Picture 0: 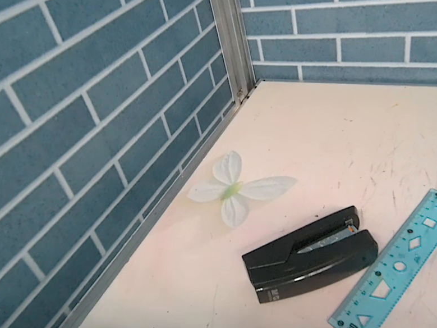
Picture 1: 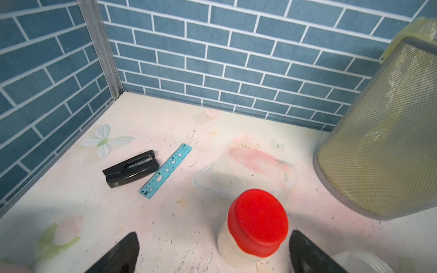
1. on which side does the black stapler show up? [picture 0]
right
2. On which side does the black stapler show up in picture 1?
left
